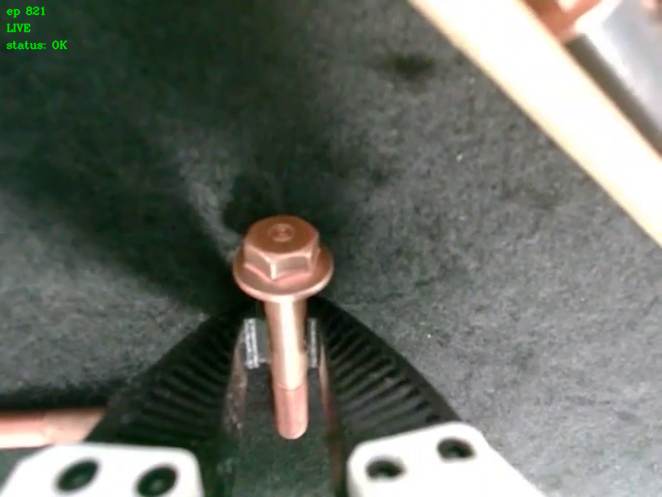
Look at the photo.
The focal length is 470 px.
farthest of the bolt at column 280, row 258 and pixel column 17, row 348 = pixel column 17, row 348
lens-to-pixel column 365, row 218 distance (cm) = 12.4
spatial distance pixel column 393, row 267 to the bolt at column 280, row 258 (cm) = 4.5
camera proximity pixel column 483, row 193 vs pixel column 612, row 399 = pixel column 483, row 193
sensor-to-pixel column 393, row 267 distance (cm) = 13.3
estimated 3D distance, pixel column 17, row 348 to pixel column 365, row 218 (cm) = 11.6
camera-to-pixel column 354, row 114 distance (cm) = 10.8
